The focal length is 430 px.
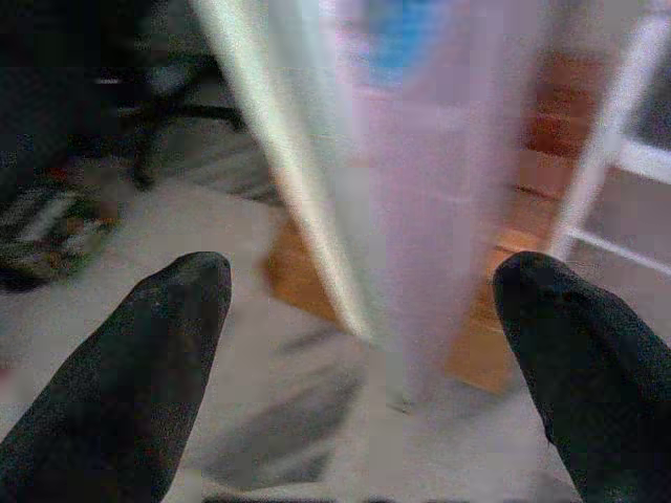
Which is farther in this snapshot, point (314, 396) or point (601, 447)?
point (314, 396)

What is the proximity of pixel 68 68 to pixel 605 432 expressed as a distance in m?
1.088

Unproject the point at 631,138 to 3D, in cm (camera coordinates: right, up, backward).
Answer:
(36.5, 13.9, -51.6)

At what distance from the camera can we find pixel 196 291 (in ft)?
0.265

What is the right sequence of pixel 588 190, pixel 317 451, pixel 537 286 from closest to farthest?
pixel 537 286 → pixel 588 190 → pixel 317 451

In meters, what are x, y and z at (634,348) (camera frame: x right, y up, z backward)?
(0.045, -0.014, -0.063)

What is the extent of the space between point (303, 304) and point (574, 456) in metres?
0.872

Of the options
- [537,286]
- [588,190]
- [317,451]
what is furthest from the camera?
[317,451]

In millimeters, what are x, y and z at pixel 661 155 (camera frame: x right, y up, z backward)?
(387, 114, -498)

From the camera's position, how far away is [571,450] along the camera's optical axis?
71 millimetres

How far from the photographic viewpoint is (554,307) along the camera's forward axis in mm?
76

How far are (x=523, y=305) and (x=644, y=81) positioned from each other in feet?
1.936

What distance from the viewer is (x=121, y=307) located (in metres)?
0.073

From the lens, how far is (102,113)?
0.969 m

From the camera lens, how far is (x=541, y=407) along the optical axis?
0.081 meters

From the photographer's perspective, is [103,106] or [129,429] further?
[103,106]

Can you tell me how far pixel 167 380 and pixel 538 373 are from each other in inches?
2.65

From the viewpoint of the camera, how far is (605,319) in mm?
68

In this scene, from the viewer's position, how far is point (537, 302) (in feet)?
0.265

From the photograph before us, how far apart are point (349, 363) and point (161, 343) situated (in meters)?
0.820

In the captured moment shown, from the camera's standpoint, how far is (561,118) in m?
0.836

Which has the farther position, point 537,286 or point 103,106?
point 103,106

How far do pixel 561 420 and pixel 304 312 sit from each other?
86.3 centimetres
